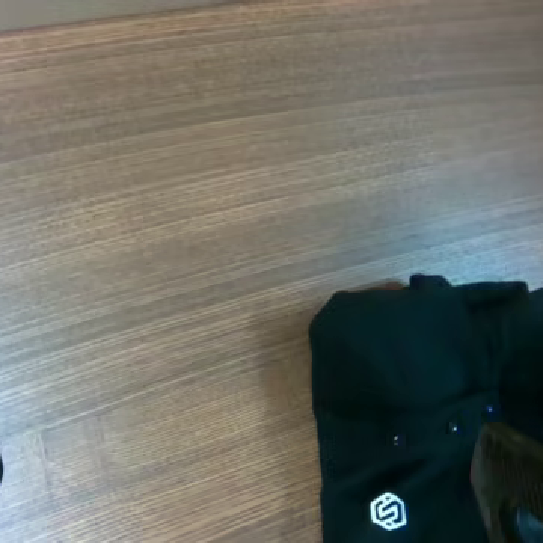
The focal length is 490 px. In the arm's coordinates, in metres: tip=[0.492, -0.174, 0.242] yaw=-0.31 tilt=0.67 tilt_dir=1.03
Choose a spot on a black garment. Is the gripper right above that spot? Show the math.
Black garment: at (442, 356)
Spot straight below the gripper: (172, 389)
Gap right in the image ≈ 0.160 m
Gap up in the image ≈ 0.024 m
Image right, in the arm's axes = (cos(yaw), sin(yaw)) = (cos(-0.31), sin(-0.31)) = (0.952, -0.305)
Image up, in the arm's axes = (-sin(yaw), cos(yaw)) = (0.305, 0.952)
Move = gap right × image right + gap up × image up = 0.160 × (0.952, -0.305) + 0.024 × (0.305, 0.952) = (0.160, -0.026) m
Target = tip + move = (0.492, -0.174) + (0.160, -0.026) = (0.652, -0.200) m
Distance to move = √(0.160² + (-0.026)²) = 0.162 m
Lined up (within 0.02 m)? 0.162 ≥ 0.02, so no
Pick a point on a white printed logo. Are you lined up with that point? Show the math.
White printed logo: at (388, 515)
Spot straight below the gripper: (172, 389)
Gap right in the image ≈ 0.131 m
Gap up in the image ≈ -0.072 m
Image right, in the arm's axes = (cos(yaw), sin(yaw)) = (cos(-0.31), sin(-0.31)) = (0.952, -0.305)
Image up, in the arm's axes = (-sin(yaw), cos(yaw)) = (0.305, 0.952)
Move = gap right × image right + gap up × image up = 0.131 × (0.952, -0.305) + (-0.072) × (0.305, 0.952) = (0.103, -0.108) m
Target = tip + move = (0.492, -0.174) + (0.103, -0.108) = (0.595, -0.282) m
Distance to move = √(0.103² + (-0.108)²) = 0.149 m
Lined up (within 0.02 m)? 0.149 ≥ 0.02, so no
